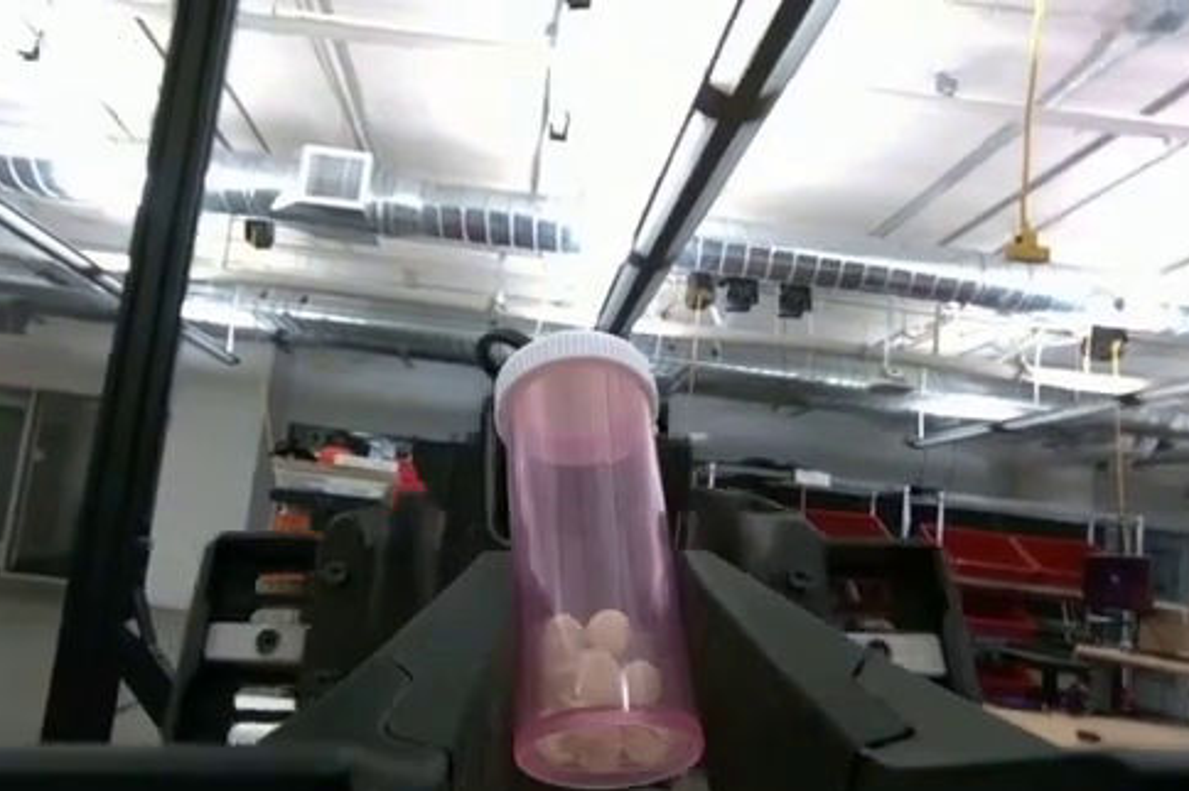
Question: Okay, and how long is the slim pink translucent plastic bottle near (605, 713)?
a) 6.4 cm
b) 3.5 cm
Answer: a)

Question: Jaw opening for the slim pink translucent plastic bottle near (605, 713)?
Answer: 2.0 cm.

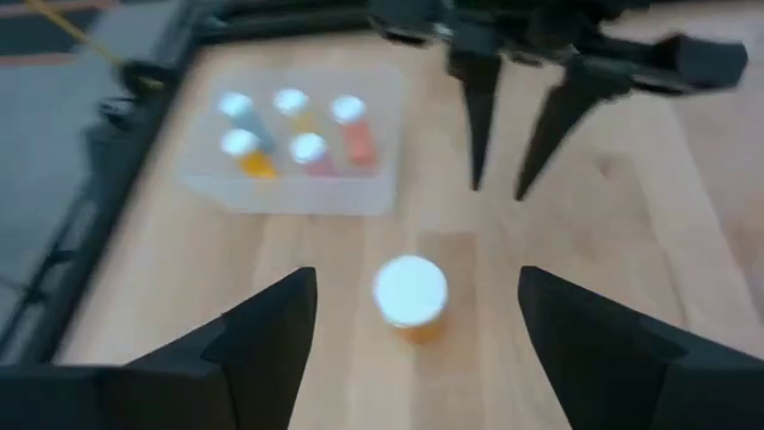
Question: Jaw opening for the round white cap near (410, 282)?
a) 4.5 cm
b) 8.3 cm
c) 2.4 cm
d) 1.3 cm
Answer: a)

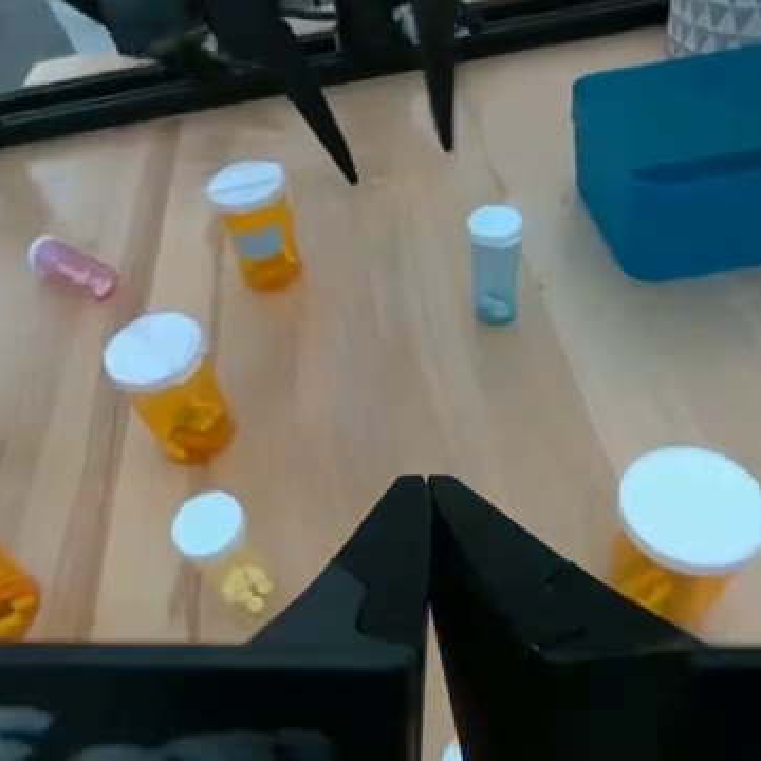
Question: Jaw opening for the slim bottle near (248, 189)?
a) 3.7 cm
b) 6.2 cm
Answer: a)

